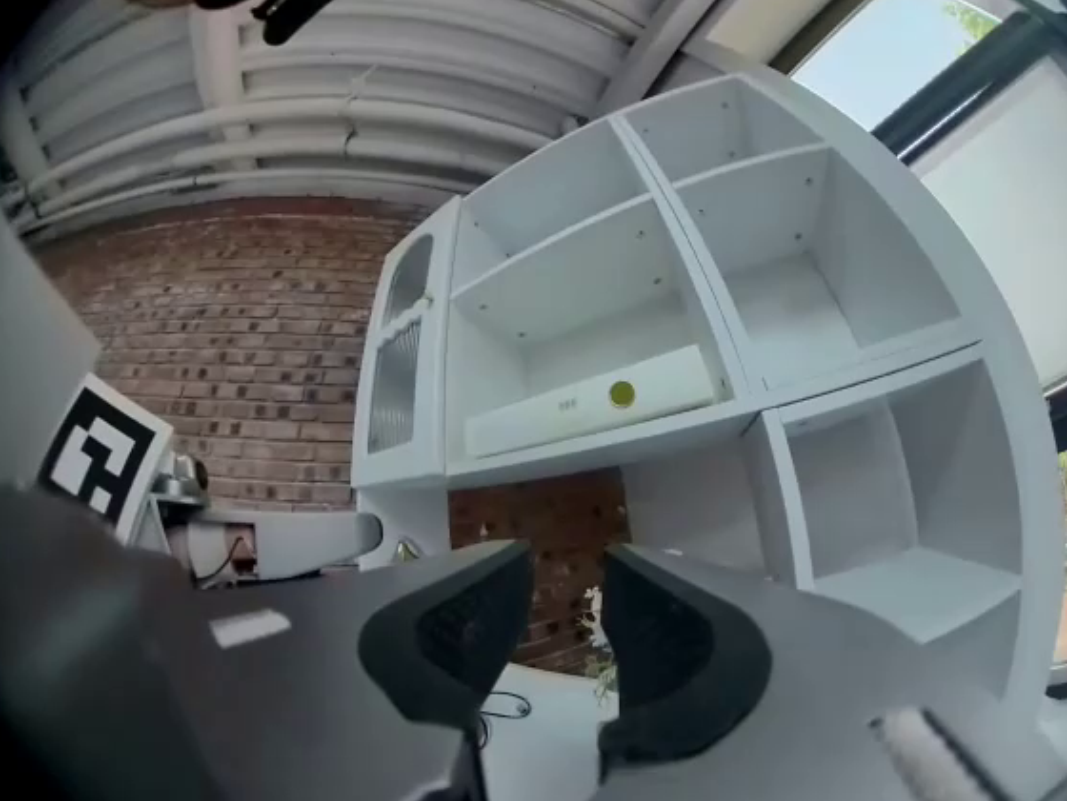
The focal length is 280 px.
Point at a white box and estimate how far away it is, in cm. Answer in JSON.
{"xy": [593, 399], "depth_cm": 30.2}
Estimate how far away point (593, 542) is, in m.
0.901
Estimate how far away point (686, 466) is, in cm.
81.1
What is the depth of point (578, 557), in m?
0.861
